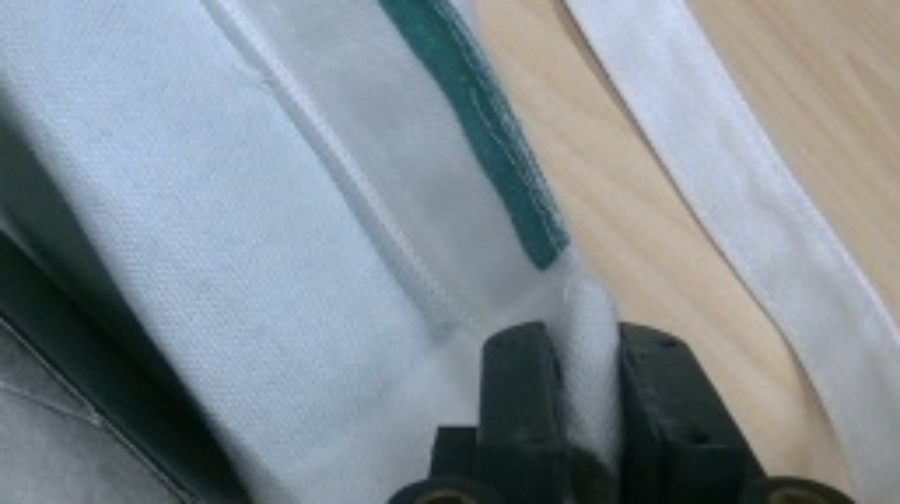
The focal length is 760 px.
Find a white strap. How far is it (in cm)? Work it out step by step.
Pixel: (775, 239)
Edges: (725, 254), (810, 204)
Size in the image = √((810 − 725)² + (254 − 204)²) = 99 px
True size ≈ 2.4 cm
Depth = focal length × true size / size in the image = 760 × 2.4 / 99 = 18.4 cm
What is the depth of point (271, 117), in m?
0.143
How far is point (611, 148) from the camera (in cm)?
18.6
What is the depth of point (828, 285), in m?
0.185
